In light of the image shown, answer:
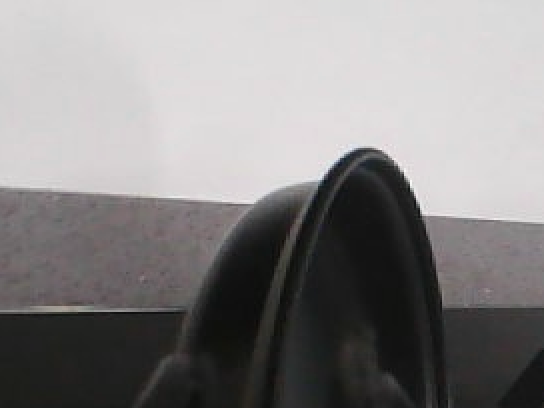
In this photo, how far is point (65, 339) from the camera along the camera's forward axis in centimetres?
49.3

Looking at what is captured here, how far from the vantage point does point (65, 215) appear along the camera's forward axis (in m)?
0.574

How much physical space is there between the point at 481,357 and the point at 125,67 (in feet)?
0.984

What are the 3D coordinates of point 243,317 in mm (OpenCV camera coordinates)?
(-5, 18, 158)

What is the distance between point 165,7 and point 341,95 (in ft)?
0.481

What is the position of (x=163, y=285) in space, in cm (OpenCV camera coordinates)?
(-6.2, 4.6, 56.2)

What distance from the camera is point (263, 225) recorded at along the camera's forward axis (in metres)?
0.177

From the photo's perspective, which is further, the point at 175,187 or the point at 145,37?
the point at 175,187

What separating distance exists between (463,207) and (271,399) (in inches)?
25.13

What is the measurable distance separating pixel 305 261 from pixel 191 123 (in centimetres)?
43.5

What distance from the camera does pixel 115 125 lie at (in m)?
0.568

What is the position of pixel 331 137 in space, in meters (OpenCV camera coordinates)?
(0.039, -0.045, 0.651)

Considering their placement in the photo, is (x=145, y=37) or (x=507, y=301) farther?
(x=507, y=301)

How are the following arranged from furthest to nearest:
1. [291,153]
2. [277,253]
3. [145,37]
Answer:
[291,153], [145,37], [277,253]

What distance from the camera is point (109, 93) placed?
0.551 m

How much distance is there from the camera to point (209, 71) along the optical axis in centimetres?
56.9

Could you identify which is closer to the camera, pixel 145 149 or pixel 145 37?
pixel 145 37

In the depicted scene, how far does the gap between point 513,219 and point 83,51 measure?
0.424m

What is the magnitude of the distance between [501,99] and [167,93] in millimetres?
259

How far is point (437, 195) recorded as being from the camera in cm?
74.2

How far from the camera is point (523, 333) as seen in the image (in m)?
0.694

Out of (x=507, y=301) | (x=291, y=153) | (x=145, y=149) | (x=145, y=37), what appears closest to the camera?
(x=145, y=37)

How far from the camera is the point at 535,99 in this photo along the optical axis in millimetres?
712
